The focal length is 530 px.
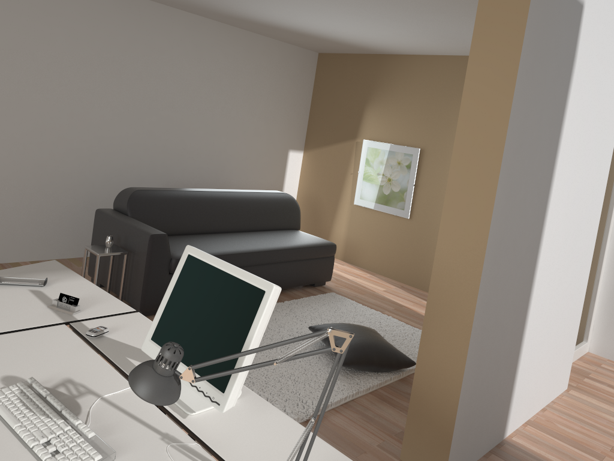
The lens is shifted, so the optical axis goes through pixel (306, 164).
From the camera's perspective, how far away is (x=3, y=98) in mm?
4505

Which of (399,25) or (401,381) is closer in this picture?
(401,381)

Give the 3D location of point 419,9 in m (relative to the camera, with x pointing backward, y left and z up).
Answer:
(-4.05, -0.86, 1.20)

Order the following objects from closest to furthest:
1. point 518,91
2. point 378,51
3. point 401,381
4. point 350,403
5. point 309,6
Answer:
point 518,91
point 350,403
point 401,381
point 309,6
point 378,51

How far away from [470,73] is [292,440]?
181 cm

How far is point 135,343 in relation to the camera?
200 centimetres

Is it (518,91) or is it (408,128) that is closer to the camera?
(518,91)

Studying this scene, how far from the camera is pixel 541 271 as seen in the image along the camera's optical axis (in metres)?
3.05

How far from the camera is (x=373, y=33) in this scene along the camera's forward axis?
5.26m

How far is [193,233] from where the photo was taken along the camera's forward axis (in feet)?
15.8

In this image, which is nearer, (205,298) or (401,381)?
(205,298)

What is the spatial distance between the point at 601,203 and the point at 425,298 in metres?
2.35

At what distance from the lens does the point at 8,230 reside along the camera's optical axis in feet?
15.4

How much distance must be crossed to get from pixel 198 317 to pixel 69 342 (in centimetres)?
59

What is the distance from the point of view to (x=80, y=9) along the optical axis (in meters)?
4.84

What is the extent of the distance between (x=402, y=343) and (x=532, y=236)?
5.68ft

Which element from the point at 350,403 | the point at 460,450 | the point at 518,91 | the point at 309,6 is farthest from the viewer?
the point at 309,6

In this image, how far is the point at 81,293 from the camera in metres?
2.42

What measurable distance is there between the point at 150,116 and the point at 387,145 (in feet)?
8.90

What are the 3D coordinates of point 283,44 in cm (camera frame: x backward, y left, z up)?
(-670, 29, 153)

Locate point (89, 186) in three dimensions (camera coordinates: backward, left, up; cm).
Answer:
(-517, 213, -21)

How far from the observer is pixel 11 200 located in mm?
4673

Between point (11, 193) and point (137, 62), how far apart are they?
1.70m
